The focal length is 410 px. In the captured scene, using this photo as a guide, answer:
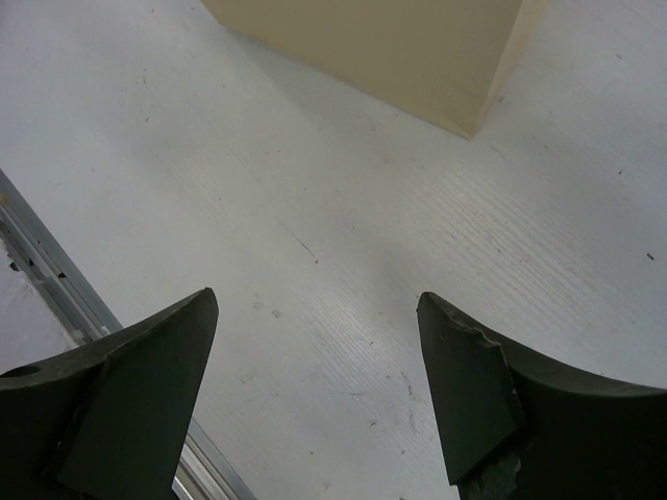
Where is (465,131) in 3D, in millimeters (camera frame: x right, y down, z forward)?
(81, -77, 252)

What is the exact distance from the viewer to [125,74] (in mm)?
334

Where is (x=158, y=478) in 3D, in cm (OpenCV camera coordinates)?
(-4.4, 5.6, 10.1)

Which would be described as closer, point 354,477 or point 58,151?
point 354,477

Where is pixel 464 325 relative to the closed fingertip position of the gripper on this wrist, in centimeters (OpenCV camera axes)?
(4.1, 0.2, -4.2)

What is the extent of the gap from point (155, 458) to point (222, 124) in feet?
0.853

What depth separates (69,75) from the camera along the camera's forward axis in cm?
35.0

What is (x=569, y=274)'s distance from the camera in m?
0.242

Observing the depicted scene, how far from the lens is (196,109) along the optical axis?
0.315 meters

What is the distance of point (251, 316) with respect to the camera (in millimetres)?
297

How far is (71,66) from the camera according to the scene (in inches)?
13.78

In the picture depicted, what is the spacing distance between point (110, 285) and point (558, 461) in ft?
1.140

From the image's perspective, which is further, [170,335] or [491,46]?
[491,46]

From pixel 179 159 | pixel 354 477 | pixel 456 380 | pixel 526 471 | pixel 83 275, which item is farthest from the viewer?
pixel 83 275

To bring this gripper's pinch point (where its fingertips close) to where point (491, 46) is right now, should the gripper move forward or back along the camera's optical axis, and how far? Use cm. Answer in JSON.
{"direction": "forward", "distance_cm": 2.0}

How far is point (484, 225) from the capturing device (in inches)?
10.07

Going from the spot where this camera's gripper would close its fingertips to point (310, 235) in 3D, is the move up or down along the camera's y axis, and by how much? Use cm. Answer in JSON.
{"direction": "up", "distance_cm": 3.1}

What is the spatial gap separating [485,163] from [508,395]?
0.210 metres

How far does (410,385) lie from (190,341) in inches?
7.13

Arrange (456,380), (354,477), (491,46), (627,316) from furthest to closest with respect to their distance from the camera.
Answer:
(354,477)
(627,316)
(491,46)
(456,380)

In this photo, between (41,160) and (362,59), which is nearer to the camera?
(362,59)

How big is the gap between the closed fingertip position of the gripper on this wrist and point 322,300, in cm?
13.4

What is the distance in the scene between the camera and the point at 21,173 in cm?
36.3

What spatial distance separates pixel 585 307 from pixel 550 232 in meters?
0.048

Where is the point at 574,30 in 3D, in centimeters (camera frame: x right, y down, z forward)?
(14.6, -13.7, 24.4)

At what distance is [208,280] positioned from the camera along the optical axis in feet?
1.009

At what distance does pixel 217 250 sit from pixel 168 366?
208mm
